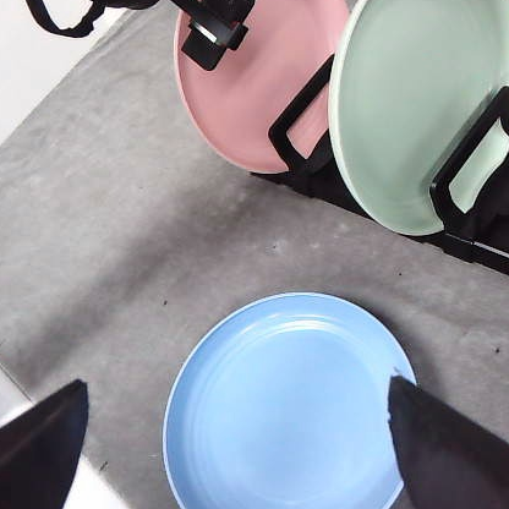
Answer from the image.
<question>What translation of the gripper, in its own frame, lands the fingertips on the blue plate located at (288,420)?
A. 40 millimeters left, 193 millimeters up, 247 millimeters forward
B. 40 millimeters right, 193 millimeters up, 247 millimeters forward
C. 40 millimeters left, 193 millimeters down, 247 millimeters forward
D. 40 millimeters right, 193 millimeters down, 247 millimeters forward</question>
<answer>D</answer>
